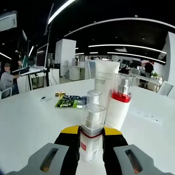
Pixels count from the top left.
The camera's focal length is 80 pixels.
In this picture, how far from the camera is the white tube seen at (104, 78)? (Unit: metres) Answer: ~0.160 m.
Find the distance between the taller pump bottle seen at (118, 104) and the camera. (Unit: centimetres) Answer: ~13.2 cm.
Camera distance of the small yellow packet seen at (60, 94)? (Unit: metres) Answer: ~0.430 m.
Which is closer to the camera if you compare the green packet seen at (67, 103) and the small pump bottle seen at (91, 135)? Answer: The small pump bottle.
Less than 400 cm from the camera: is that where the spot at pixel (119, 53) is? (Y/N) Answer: N.
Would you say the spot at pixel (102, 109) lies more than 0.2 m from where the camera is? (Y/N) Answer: N.
